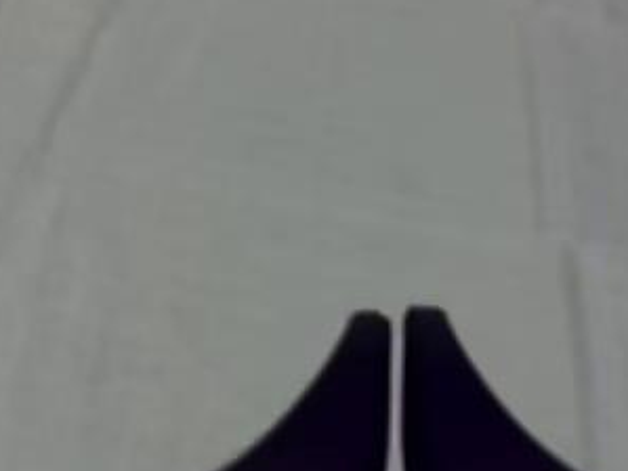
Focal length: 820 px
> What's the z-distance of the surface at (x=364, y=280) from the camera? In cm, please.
32.4 cm
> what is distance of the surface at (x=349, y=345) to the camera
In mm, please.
98 mm
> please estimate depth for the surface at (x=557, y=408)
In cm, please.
29.7 cm
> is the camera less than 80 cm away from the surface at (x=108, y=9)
yes
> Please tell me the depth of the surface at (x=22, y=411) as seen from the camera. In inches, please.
10.7 in
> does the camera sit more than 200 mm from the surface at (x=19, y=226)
yes
